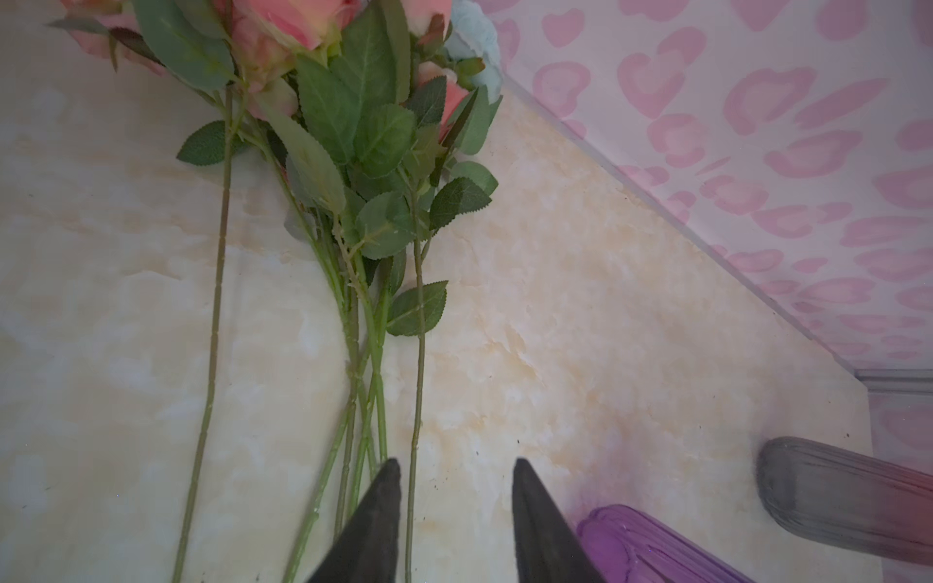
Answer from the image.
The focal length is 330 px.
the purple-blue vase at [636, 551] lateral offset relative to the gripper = 13.0 cm to the right.
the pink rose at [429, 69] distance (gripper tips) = 20.4 cm.
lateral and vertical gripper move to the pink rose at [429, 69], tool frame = 1.2 cm to the left, 11.1 cm up.
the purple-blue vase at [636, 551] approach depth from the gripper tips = 6.5 cm.
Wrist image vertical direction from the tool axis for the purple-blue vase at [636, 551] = Down.
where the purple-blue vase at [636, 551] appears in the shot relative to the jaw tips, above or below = Below.
